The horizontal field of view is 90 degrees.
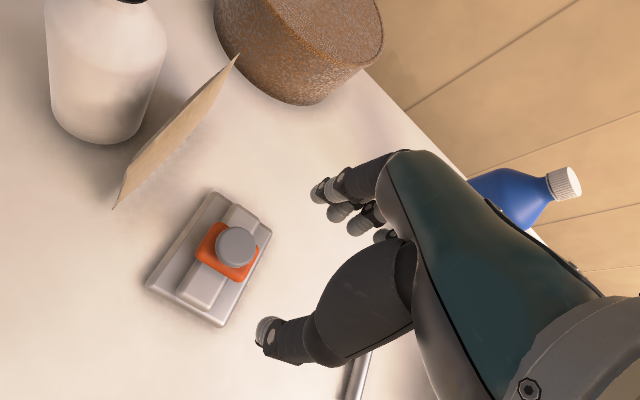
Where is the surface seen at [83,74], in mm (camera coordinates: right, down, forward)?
(-189, -100, 256)

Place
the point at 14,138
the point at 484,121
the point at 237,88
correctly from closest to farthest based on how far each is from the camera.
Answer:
1. the point at 14,138
2. the point at 237,88
3. the point at 484,121

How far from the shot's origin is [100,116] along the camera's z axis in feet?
1.00

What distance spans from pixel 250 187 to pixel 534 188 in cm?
39.8

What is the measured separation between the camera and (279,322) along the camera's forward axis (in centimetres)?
14.8

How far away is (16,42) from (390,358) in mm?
628

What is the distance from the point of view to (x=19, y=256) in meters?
0.29

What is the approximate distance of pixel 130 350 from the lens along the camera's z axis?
318 millimetres

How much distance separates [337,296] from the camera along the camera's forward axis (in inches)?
4.17

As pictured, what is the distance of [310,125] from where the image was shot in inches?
22.23

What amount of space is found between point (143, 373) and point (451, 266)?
353mm

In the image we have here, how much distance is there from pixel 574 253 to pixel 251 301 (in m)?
1.18

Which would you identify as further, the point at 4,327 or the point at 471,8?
the point at 471,8

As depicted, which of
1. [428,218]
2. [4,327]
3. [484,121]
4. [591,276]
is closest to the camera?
[428,218]

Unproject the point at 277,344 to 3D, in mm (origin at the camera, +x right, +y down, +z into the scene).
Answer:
(-19, 63, 140)

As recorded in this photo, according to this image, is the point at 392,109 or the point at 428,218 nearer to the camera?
the point at 428,218

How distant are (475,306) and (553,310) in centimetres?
1.5

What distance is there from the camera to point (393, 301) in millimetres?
94

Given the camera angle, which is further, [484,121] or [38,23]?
[484,121]

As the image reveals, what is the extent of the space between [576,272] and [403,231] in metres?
0.05

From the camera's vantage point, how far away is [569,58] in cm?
67.0

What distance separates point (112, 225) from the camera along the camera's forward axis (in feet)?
1.12

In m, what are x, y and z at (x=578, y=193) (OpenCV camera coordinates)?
(0.340, -0.009, 0.422)
